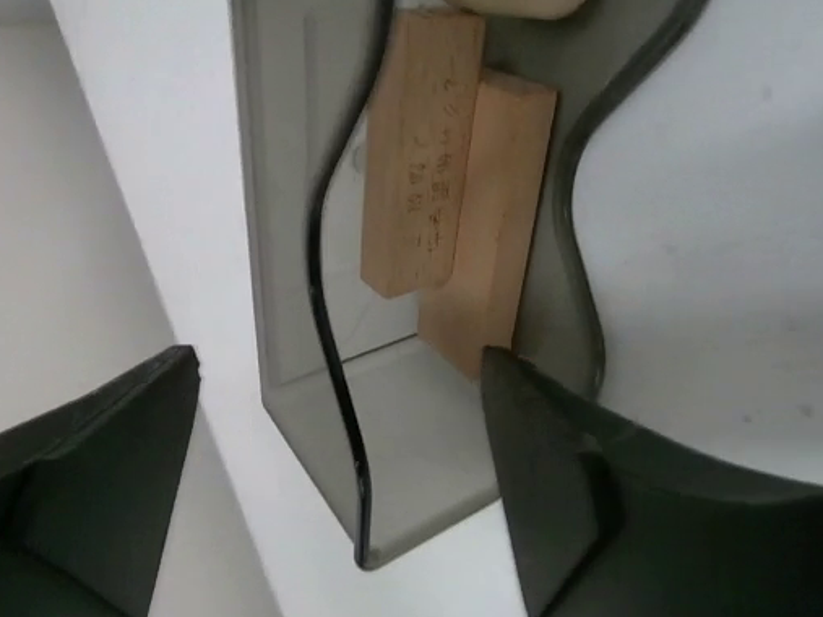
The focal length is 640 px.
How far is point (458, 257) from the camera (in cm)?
18.5
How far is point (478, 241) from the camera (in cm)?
17.6
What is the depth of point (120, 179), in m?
0.53
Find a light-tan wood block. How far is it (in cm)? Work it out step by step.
Location: (422, 104)
Opposite edges: (394, 296), (436, 10)
Size in the image = sqrt((436 - 394)**2 + (296 - 10)**2) = 289 px
Actual size ~ 7.5 cm
Distance = focal length * actual size / size in the image = 640 * 7.5 / 289 = 16.6 cm
